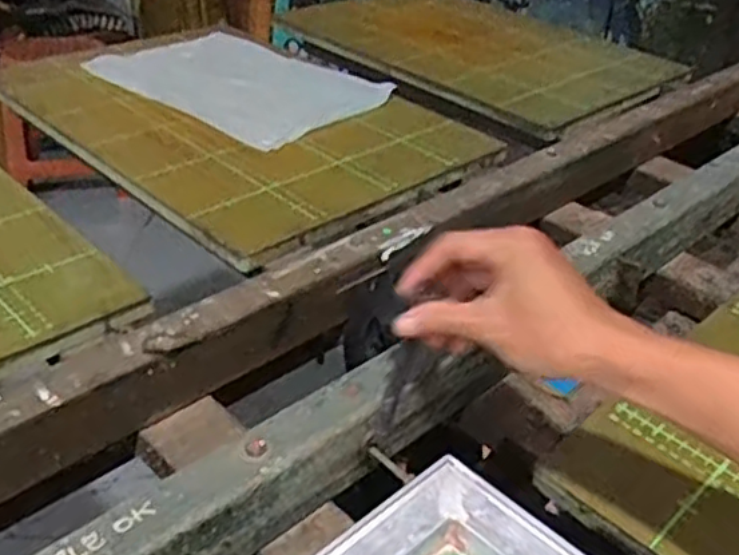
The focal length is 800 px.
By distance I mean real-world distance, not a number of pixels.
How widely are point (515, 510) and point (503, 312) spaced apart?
122 millimetres

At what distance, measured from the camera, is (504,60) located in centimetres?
123.7

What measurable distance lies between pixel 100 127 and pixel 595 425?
0.671m

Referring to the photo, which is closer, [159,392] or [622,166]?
[159,392]

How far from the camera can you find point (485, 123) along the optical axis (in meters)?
1.101

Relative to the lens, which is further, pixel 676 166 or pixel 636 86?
pixel 636 86

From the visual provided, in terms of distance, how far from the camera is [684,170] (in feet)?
3.239

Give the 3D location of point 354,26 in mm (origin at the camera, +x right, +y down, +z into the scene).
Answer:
(-24, -417, 1320)

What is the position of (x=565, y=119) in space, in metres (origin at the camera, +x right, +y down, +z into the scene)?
(0.260, -0.209, 1.041)

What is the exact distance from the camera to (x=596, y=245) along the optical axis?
70.3 centimetres

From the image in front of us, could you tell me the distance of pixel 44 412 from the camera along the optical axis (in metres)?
0.516

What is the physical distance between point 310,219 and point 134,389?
0.982ft

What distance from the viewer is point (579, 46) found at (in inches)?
49.98

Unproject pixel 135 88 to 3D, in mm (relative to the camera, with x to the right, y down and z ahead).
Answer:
(-298, -241, 1037)

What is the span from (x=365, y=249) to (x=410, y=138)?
0.323 meters

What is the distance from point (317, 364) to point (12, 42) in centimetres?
214.9

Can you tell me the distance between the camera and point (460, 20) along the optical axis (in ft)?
4.556

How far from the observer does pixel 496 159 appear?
0.964 metres

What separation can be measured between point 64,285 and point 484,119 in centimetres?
62.4

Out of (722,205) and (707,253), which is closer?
(722,205)

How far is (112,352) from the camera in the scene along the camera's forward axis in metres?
0.560

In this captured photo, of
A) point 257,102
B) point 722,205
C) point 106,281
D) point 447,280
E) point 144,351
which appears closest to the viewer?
point 447,280

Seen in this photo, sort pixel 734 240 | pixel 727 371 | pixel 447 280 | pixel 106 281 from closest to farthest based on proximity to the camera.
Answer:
pixel 727 371 < pixel 447 280 < pixel 106 281 < pixel 734 240
